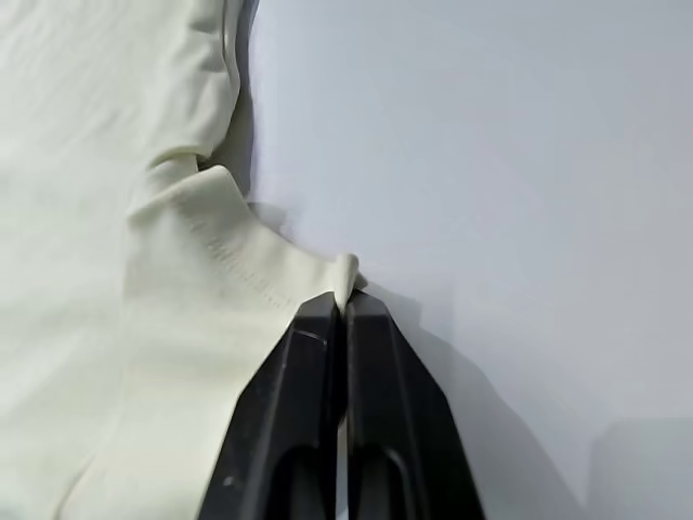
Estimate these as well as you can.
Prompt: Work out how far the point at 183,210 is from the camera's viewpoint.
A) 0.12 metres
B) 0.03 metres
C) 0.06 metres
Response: A)

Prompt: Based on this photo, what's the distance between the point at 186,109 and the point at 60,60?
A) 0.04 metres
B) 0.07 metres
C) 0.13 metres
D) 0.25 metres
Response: C)

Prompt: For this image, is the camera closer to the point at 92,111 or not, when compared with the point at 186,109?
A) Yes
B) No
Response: B)

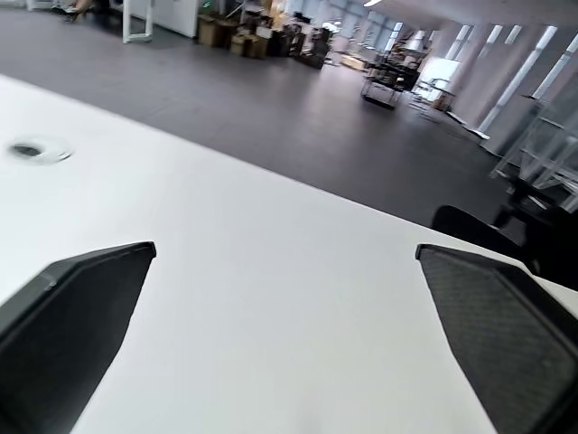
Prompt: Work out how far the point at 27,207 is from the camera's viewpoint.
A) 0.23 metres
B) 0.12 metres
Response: A)

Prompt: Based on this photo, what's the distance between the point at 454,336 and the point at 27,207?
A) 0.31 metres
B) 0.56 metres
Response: A)

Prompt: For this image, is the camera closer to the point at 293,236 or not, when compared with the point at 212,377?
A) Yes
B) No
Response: B)

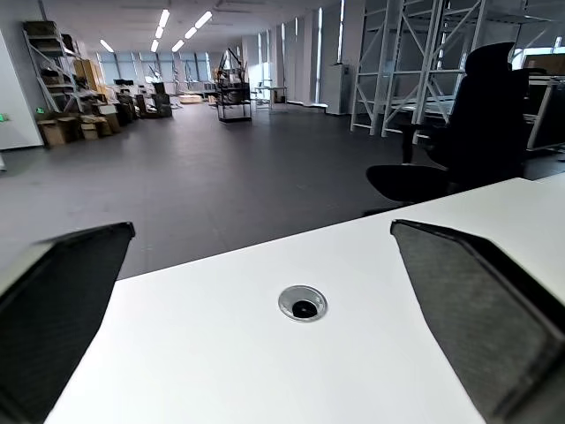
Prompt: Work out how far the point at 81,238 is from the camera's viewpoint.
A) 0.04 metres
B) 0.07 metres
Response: B)

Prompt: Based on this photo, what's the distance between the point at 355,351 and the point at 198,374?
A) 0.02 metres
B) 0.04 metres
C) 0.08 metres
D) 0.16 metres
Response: D)

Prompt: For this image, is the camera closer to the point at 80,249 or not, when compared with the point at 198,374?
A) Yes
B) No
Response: A)

